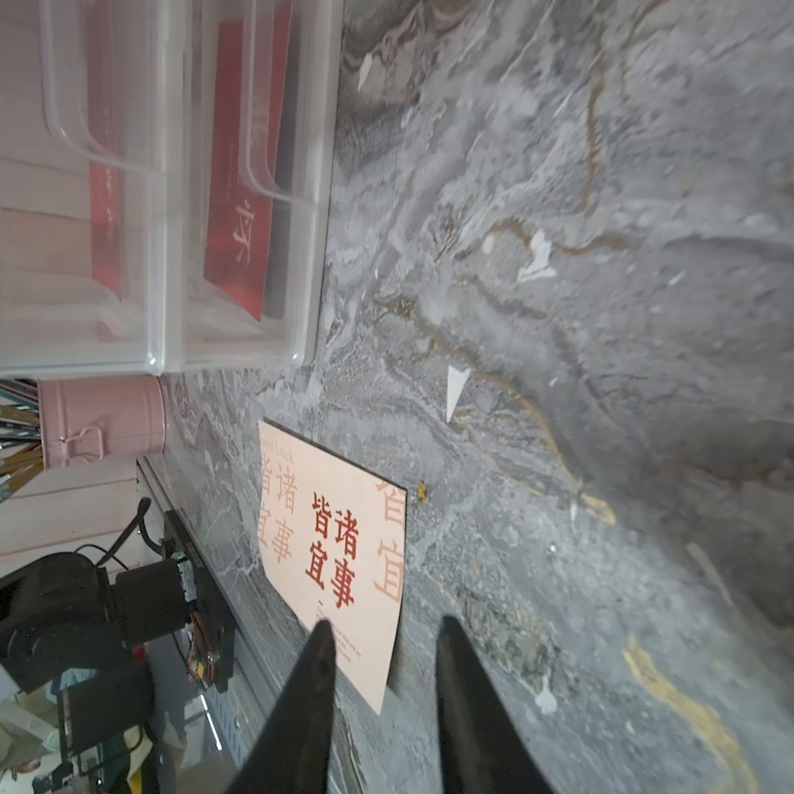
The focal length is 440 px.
how much to move the arm left or right and up or down so it lines up with the red postcards at (x=237, y=179)
Left: 6.9cm, up: 7.8cm
how far forward must the claw go to be level with the red postcards at (x=237, y=179)
15.2cm
